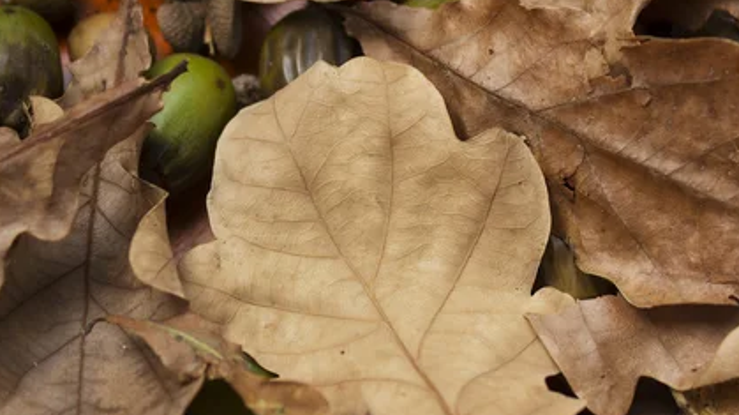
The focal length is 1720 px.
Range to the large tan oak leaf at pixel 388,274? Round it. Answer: 28 centimeters.
